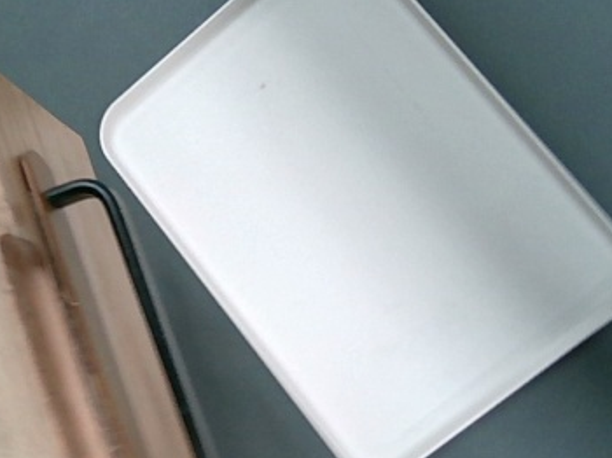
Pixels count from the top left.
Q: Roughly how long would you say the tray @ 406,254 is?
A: That's around 39.0 centimeters.
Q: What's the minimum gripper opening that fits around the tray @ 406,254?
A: Just about 27.4 centimeters.
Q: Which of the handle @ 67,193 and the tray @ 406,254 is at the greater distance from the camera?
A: the tray
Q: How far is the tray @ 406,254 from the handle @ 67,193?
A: Just about 31.9 centimeters.
